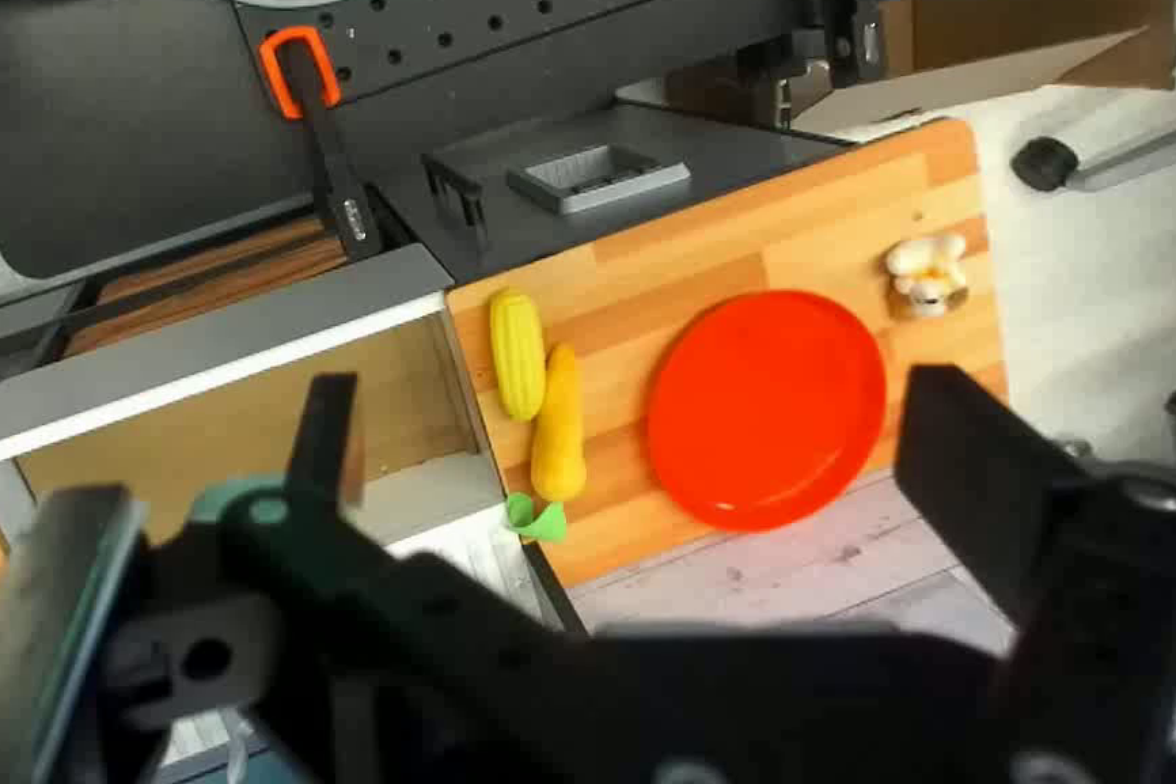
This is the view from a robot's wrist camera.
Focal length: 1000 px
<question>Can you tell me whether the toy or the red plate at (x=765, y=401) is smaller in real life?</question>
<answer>the toy</answer>
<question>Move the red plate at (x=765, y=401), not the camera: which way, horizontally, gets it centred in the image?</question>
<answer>left</answer>
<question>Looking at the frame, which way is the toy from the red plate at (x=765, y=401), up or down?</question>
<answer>up</answer>
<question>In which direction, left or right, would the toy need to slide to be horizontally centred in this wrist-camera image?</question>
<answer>left</answer>
